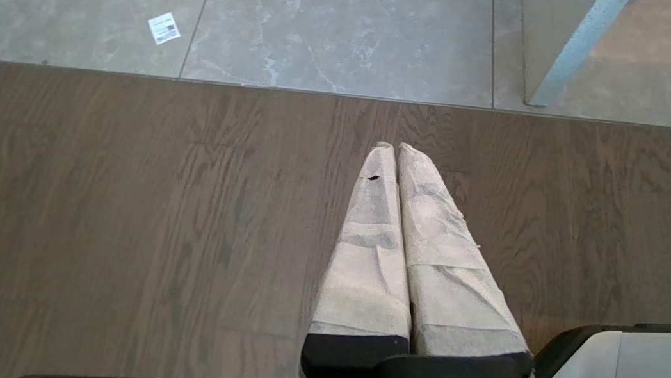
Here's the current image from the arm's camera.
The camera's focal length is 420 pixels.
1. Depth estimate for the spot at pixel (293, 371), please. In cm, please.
65.1 centimetres
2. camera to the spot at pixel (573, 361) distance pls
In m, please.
0.406 metres
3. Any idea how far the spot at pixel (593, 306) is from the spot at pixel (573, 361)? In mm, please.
308 millimetres
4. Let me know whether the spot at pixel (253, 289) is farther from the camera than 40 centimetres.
yes
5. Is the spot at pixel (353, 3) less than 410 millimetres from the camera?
no
